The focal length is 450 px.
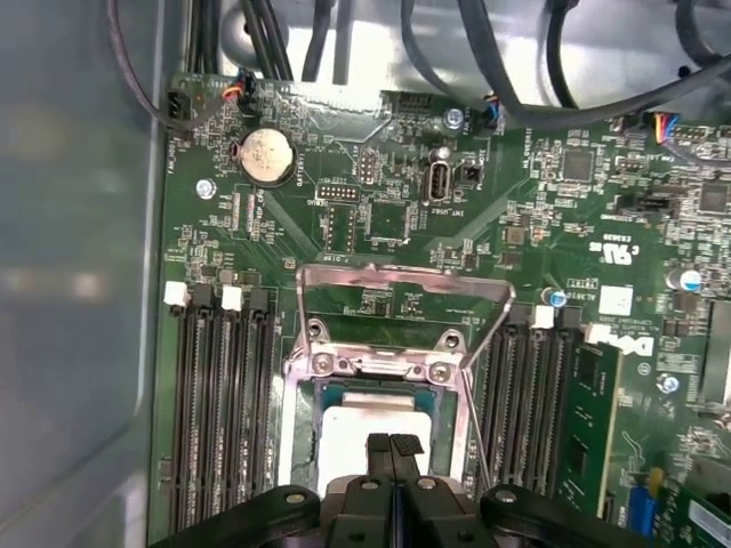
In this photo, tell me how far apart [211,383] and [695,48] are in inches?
8.89

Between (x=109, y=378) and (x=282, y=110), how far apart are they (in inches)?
4.61

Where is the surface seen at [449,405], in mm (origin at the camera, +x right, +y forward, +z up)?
(35, 186, -51)

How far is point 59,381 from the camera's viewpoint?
0.13 meters

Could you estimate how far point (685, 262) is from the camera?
0.610 feet

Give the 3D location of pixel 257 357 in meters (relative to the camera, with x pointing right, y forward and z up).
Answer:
(-0.043, 0.182, -0.031)

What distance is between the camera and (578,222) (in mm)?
184

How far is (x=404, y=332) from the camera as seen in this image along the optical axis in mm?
185

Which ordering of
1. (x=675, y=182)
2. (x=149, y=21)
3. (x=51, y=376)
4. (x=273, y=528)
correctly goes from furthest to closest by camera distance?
(x=675, y=182) > (x=149, y=21) > (x=51, y=376) > (x=273, y=528)

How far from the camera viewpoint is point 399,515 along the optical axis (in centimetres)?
10.9

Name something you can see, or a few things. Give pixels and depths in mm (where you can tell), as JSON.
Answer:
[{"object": "wire retention bracket", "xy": [399, 274]}, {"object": "socket", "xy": [376, 363], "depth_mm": 180}, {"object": "motherboard", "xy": [538, 207], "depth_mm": 183}, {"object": "cpu", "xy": [348, 419], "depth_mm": 178}]

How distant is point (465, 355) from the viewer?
0.608 feet

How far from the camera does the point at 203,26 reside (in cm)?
18.8

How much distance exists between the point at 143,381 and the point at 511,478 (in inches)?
6.10

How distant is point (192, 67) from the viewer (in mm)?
186

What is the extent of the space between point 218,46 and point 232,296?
109 millimetres

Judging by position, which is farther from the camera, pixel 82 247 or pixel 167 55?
pixel 167 55

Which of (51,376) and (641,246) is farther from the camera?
(641,246)
